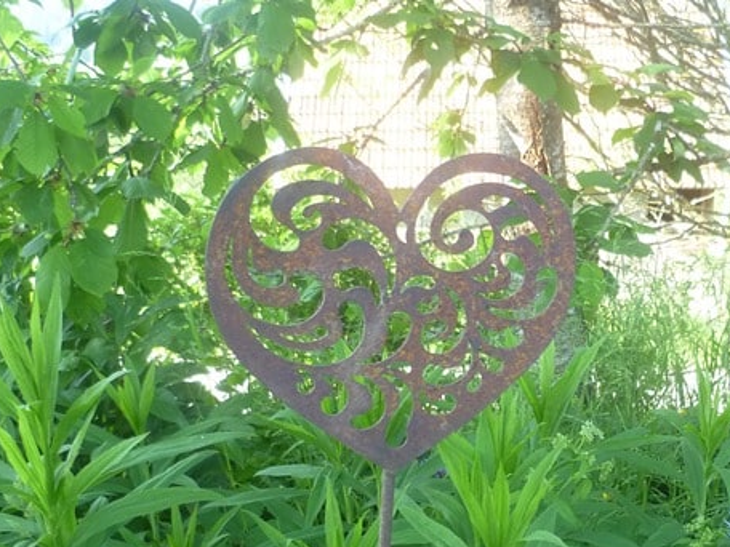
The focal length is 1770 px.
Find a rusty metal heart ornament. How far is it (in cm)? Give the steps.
Position in the image: (389, 291)
Edges: (210, 291), (569, 288)
Apparent size = √((569 - 210)² + (291 - 288)²) = 359 px
Physical size ≈ 17.8 cm
Depth = focal length × physical size / apparent size = 1770 × 17.8 / 359 = 87.8 cm
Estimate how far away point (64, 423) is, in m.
0.901
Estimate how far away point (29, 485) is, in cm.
86.6
